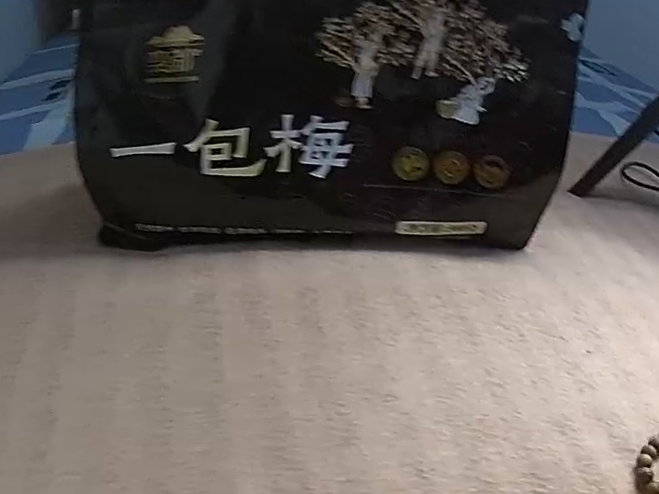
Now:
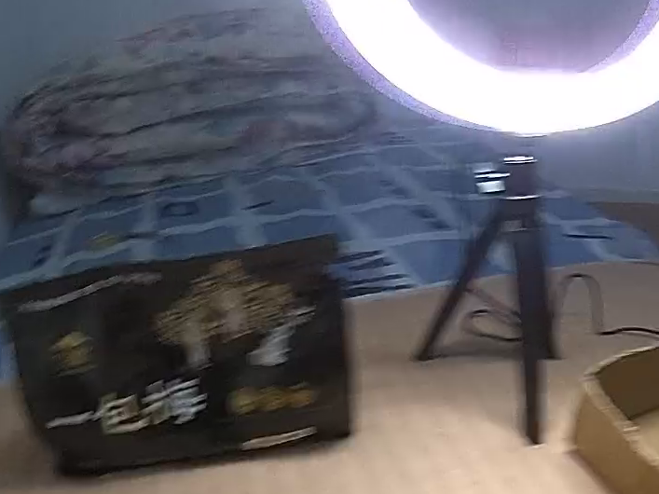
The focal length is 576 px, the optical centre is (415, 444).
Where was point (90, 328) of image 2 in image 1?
[211, 25]
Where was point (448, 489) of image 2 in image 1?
[658, 332]
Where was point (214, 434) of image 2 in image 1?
[354, 205]
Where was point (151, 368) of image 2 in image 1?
[283, 98]
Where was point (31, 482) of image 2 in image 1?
[54, 251]
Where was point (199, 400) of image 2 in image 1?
[343, 152]
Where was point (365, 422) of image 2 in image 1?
[539, 239]
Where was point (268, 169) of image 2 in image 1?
hidden
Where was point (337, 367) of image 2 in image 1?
[548, 147]
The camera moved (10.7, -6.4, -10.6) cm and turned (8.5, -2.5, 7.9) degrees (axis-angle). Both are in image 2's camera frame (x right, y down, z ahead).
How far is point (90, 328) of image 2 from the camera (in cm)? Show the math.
Same point in image 1: (211, 25)
Lens distortion: too large to triangulate
Estimated depth ≈ 31.7 cm
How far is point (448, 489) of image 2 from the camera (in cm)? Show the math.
Same point in image 1: (658, 332)
Lens distortion: too large to triangulate
Estimated depth ≈ 37.6 cm
